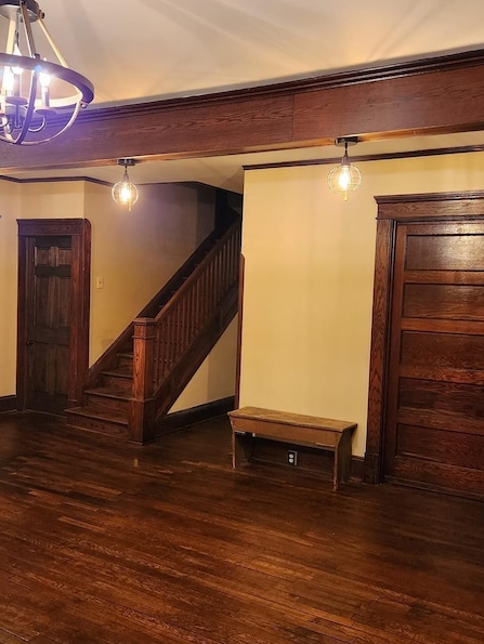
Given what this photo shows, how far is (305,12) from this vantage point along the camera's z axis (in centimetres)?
256

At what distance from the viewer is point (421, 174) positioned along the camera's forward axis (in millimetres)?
4661

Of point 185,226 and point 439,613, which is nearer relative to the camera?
point 439,613

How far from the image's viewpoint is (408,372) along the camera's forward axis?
4860mm

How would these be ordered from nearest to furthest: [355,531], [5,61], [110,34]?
1. [5,61]
2. [110,34]
3. [355,531]

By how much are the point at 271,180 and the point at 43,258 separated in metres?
2.98

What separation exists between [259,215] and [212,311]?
1.73 metres

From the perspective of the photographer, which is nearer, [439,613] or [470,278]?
[439,613]

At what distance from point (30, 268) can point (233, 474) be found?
3.52 m

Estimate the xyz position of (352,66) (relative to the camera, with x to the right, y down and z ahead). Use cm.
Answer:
(58, -134, 310)

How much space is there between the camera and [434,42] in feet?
9.13

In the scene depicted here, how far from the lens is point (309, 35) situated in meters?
2.78

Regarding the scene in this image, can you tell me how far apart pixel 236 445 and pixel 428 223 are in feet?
8.14

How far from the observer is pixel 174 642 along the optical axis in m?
2.65

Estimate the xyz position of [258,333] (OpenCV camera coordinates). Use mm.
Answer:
(149, 110, 5477)

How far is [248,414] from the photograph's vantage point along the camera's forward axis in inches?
203

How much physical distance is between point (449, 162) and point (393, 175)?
44cm

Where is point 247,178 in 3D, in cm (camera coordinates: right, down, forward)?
(5, -133, 545)

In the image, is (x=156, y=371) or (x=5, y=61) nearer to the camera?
(x=5, y=61)

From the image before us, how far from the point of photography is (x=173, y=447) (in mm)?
5801

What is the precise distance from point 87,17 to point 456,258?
3210 millimetres

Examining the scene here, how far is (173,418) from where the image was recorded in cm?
638

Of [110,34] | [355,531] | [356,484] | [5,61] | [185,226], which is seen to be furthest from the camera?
[185,226]
